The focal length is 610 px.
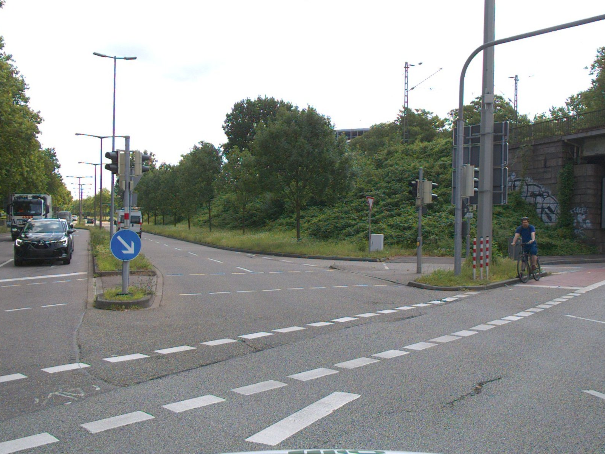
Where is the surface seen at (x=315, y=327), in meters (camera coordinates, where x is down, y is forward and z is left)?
(1.46, 9.31, -0.20)

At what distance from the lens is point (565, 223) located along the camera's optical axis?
3534 centimetres

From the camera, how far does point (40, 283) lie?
15639 millimetres

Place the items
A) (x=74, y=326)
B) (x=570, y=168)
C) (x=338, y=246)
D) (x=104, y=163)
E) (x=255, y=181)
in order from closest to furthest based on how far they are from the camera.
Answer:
(x=74, y=326)
(x=338, y=246)
(x=570, y=168)
(x=255, y=181)
(x=104, y=163)

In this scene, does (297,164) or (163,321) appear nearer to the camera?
(163,321)

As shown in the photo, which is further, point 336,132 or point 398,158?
point 398,158

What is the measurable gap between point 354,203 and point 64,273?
86.6 ft

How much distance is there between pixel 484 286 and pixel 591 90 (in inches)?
1975

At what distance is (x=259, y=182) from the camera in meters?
39.1

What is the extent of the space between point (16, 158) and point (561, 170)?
128 feet

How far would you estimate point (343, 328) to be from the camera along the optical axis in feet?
30.4

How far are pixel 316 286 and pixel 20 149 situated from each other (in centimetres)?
3790

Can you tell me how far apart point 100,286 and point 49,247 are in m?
8.11

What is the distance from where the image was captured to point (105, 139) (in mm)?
66700

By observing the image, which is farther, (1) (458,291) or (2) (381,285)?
(2) (381,285)

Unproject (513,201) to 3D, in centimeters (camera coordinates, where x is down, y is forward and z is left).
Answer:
(-156, 3844, -1328)

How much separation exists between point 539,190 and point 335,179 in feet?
40.8

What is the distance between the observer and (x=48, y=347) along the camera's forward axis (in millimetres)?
7833

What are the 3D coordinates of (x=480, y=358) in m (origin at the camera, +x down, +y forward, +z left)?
(1.49, 7.24, -2.11)

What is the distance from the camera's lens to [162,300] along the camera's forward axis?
12.6 m

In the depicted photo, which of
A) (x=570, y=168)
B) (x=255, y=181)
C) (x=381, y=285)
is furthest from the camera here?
(x=255, y=181)

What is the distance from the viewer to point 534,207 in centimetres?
3757

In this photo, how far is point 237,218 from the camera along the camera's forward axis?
218 ft
